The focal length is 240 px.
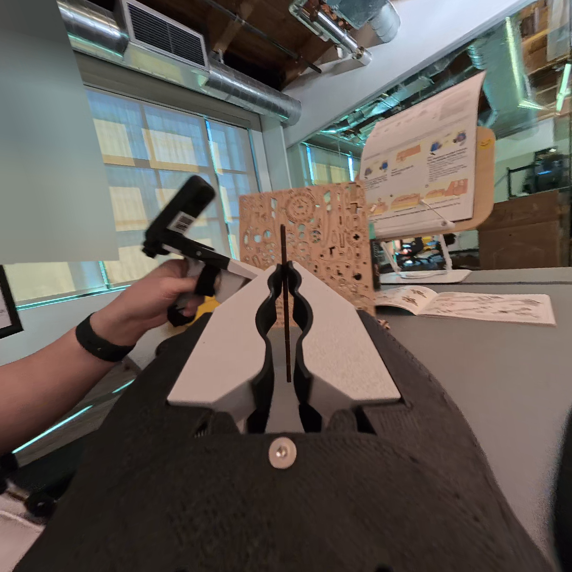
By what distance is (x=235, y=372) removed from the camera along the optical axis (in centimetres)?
7.1

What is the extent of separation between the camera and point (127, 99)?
8.620 ft

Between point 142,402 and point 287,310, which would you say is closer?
point 142,402

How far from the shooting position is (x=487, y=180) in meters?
0.503

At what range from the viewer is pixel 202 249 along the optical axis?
28.4 cm

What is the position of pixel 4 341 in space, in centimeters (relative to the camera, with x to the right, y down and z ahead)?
(-226.3, 45.0, 193.2)

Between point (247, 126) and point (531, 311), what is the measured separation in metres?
4.182

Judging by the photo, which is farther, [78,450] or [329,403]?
[78,450]

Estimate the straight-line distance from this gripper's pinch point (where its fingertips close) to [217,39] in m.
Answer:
3.623

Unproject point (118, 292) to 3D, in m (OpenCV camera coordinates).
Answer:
(-1.717, 0.066, 2.463)

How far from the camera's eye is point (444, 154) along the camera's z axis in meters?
0.564

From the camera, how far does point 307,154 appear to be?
462.3 cm

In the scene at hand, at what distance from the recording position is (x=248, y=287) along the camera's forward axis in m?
0.110

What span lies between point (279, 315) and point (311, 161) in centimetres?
506.8

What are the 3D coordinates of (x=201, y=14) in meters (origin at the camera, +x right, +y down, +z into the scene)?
(-0.892, -2.861, 2.526)

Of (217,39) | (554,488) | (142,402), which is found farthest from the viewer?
(217,39)

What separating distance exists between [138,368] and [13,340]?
8.417 ft

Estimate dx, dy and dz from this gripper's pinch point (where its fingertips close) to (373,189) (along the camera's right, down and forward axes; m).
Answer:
(0.253, -0.265, 0.537)

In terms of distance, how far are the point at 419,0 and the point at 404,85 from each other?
0.904m

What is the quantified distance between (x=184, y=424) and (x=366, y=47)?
378.5cm

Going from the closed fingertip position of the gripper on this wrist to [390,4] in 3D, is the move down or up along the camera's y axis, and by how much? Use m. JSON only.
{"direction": "up", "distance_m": 2.520}

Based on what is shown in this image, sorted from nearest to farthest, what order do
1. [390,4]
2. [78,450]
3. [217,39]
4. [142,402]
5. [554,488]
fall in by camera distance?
[142,402]
[554,488]
[78,450]
[390,4]
[217,39]

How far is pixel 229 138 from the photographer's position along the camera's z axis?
11.462 ft

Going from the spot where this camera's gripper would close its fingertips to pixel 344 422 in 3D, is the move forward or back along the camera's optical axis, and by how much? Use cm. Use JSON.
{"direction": "back", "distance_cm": 9.5}

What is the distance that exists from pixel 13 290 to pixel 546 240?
14.847 ft

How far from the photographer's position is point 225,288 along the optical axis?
302mm

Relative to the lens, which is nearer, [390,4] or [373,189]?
[373,189]
